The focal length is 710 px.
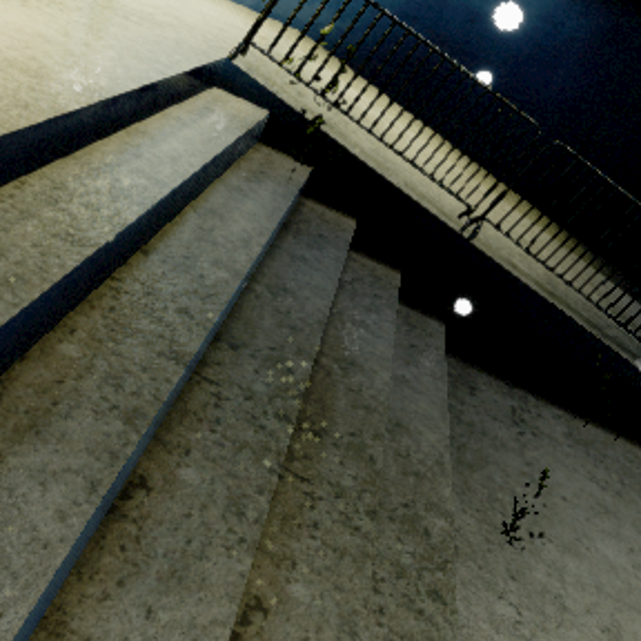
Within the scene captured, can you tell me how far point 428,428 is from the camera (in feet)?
15.2

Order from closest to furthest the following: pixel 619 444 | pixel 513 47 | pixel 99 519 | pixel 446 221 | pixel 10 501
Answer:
1. pixel 10 501
2. pixel 99 519
3. pixel 446 221
4. pixel 619 444
5. pixel 513 47

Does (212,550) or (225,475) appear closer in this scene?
(212,550)

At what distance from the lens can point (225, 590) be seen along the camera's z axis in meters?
2.39

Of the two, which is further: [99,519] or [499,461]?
[499,461]

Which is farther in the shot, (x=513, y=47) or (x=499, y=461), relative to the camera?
(x=513, y=47)

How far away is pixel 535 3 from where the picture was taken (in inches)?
315

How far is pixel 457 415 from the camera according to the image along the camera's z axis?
5.43 meters

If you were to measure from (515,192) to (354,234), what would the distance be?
391 centimetres

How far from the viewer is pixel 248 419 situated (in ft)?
10.2

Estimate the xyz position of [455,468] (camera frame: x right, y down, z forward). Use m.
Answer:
(0.82, 0.88, 4.86)

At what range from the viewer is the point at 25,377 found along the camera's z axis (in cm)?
234

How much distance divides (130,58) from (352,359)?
2306 mm

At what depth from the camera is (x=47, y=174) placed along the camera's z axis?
2.99 metres

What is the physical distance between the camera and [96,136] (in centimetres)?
348

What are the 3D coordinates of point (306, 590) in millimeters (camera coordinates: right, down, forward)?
(-74, 969, 2869)

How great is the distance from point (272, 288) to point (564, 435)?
289cm

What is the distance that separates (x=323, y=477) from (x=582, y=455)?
300 centimetres

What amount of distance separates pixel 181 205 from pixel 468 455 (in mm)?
2576

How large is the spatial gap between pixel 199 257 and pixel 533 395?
12.0 feet

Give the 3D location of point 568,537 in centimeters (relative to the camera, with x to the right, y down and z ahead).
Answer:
(147, 125, 480)

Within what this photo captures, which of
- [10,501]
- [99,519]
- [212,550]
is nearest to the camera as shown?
[10,501]

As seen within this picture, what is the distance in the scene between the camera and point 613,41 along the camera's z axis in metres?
8.09
